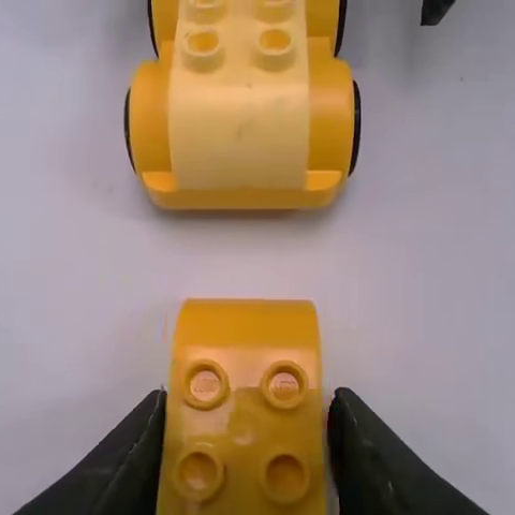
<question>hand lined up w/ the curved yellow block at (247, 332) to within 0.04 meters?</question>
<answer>Yes.</answer>
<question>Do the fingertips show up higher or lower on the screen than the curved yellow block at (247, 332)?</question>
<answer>Lower.</answer>
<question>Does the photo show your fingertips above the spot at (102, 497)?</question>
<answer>Yes.</answer>
